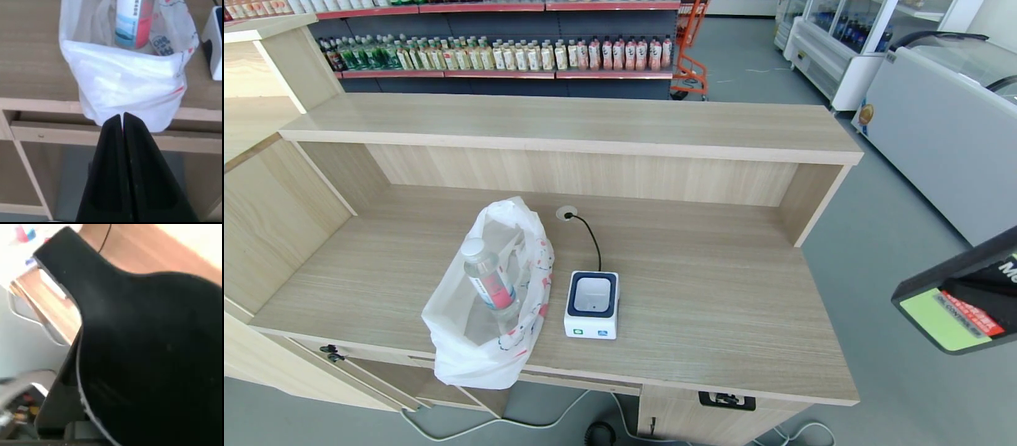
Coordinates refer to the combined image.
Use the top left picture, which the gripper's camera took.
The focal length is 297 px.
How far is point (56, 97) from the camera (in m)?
0.47
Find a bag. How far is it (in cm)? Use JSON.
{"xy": [119, 69], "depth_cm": 37.3}
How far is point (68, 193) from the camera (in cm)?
113.8
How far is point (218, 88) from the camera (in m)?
0.48
